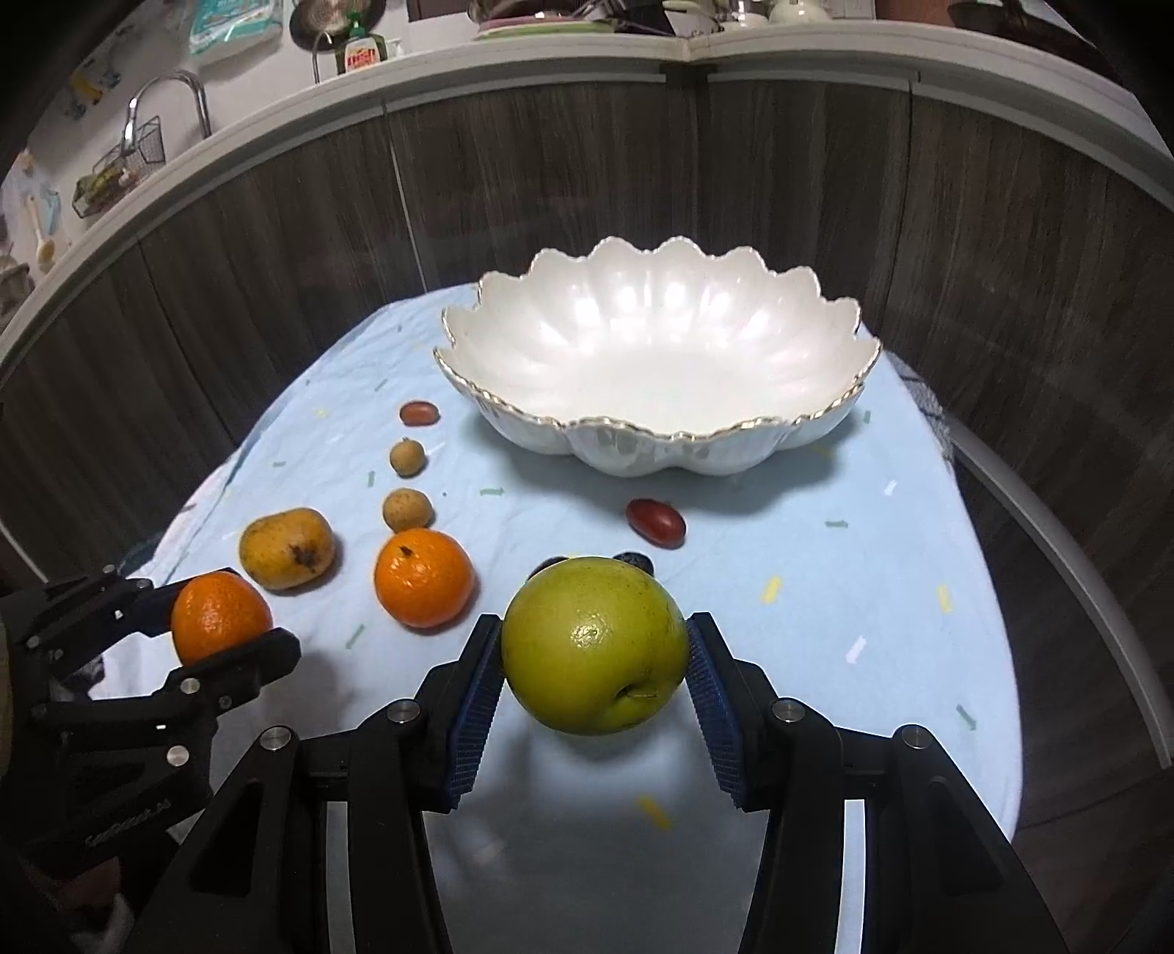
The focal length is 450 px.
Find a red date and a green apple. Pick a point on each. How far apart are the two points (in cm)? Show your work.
Red date: at (650, 518), depth ≈ 21.7 cm
Green apple: at (593, 637), depth ≈ 9.4 cm
Gap in the image plane ≈ 3.5 cm
Depth gap = 21.7 - 9.4 = 12.3 cm
Total distance = √(gap in the image plane² + depth gap²) = √(3.5² + 12.3²) = 12.8 cm
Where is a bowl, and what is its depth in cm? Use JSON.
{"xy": [625, 359], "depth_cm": 33.1}
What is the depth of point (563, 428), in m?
0.194
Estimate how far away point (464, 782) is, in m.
0.072
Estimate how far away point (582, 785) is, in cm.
14.5
